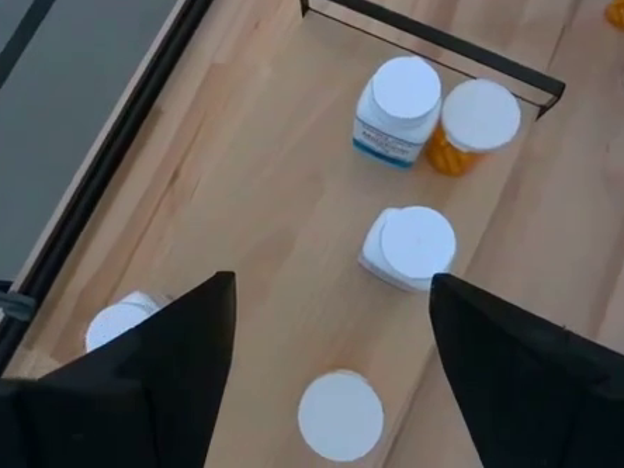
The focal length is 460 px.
If you covered the left half of this photo with your hand, would most of the white cap located at (482, 111) still be visible?
=> yes
Tapping the white cap located at (482, 111) on its left edge sends it which way, away from the centre or toward the centre of the image?
=> away from the centre
